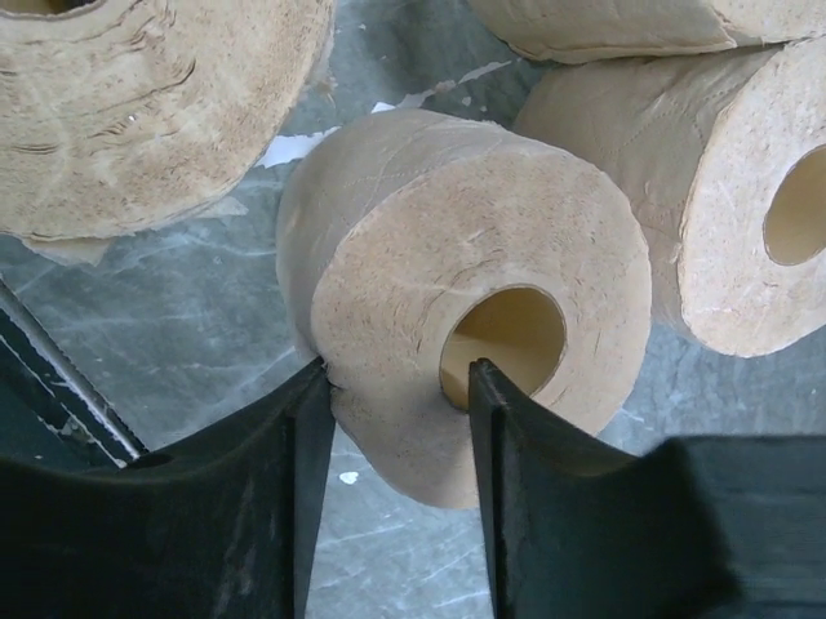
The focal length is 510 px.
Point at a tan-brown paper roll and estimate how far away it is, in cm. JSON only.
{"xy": [445, 241], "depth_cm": 11.9}
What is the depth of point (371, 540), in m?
0.309
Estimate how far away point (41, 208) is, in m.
0.091
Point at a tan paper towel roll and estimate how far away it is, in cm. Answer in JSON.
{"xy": [563, 31], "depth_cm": 16.9}
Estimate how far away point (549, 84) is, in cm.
21.5
